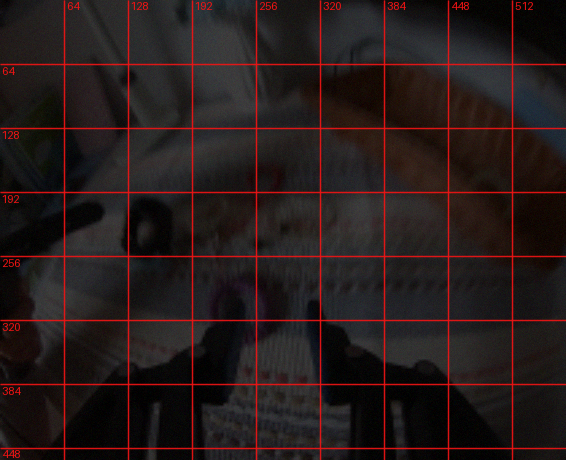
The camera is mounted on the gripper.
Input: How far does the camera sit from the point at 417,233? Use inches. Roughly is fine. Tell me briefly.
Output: Depth: 7 inches.
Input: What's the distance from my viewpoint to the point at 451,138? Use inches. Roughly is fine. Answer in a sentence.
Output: It's roughly 9 inches from the lens.
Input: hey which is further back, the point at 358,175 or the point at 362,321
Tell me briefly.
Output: the point at 358,175
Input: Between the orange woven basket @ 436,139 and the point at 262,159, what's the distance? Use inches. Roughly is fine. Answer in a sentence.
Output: It's about 8 inches.
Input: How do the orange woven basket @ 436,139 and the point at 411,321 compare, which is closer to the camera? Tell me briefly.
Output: The point at 411,321, I think.
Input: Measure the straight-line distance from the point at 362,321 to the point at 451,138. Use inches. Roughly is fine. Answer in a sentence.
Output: That's roughly 9 inches.
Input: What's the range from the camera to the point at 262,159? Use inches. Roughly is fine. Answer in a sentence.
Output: The point at 262,159 sits about 11 inches away.
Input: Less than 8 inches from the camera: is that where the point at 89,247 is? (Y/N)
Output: N
